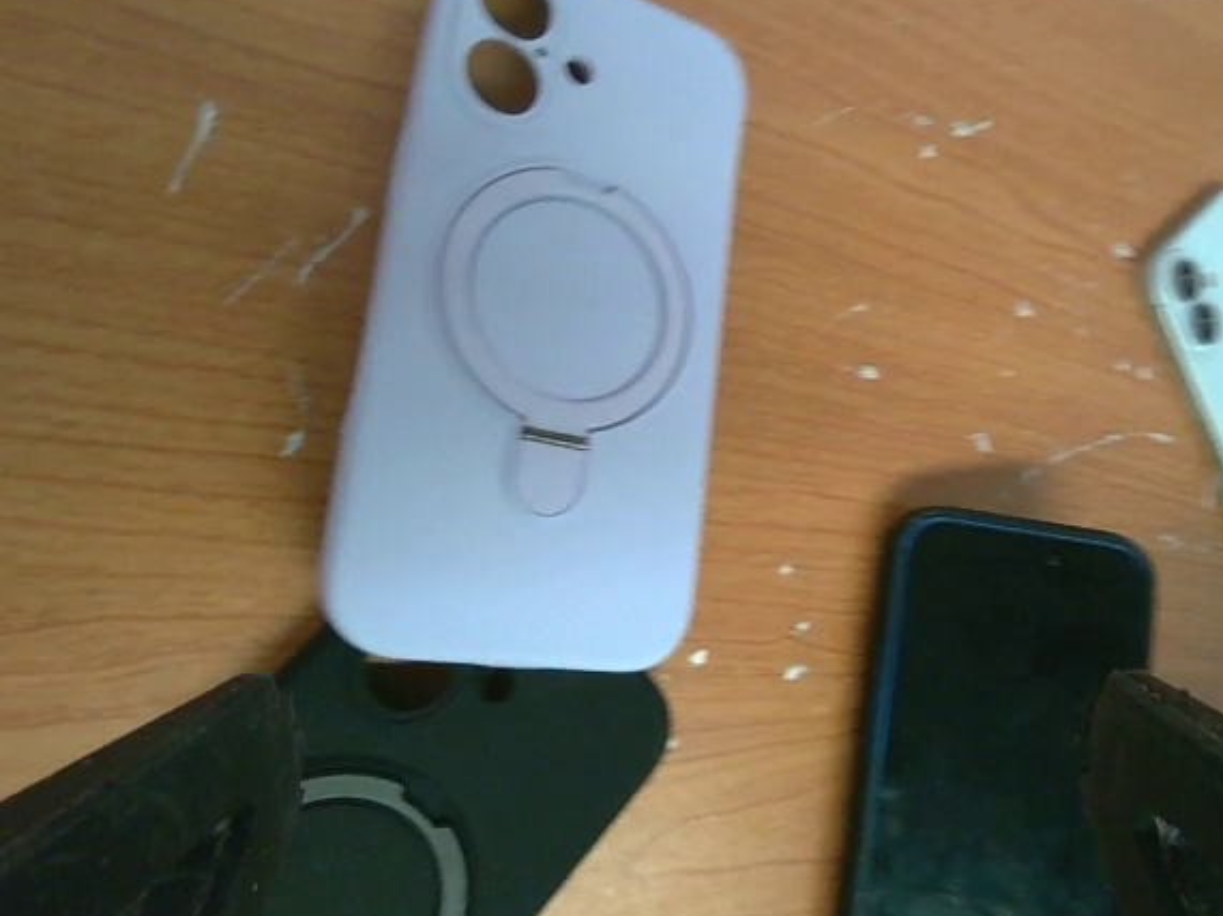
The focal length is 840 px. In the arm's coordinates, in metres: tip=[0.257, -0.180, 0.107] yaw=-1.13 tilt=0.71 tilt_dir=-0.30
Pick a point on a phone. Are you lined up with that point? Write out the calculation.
Phone: pixel (1009, 618)
Where the gripper would land if it went straight down: (496, 625)
Offset right in the picture ≈ 0.154 m
Offset up in the picture ≈ -0.013 m
Picture right, in the arm's axes = (cos(yaw), sin(yaw)) = (cos(-1.13), sin(-1.13)) = (0.427, -0.904)
Picture up, in the arm's axes = (-sin(yaw), cos(yaw)) = (0.904, 0.427)
Move = offset right × picture right + offset up × picture up = 0.154 × (0.427, -0.904) + (-0.013) × (0.904, 0.427) = (0.054, -0.145) m
New position = tip + move = (0.257, -0.180) + (0.054, -0.145) = (0.311, -0.325) m
Distance to move = √(0.054² + (-0.145)²) = 0.155 m
Lined up (within 0.02 m)? 0.155 ≥ 0.02, so no
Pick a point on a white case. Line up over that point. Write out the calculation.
White case: pixel (518, 507)
Where the gripper would land if it went straight down: (496, 625)
Offset right in the picture ≈ 0.004 m
Offset up in the picture ≈ 0.022 m
Picture right, in the arm's axes = (cos(yaw), sin(yaw)) = (cos(-1.13), sin(-1.13)) = (0.427, -0.904)
Picture up, in the arm's axes = (-sin(yaw), cos(yaw)) = (0.904, 0.427)
Move = offset right × picture right + offset up × picture up = 0.004 × (0.427, -0.904) + 0.022 × (0.904, 0.427) = (0.022, 0.006) m
New position = tip + move = (0.257, -0.180) + (0.022, 0.006) = (0.279, -0.174) m
Distance to move = √(0.022² + 0.006²) = 0.023 m
Lined up before the move (within 0.02 m)? 0.023 ≥ 0.02, so no
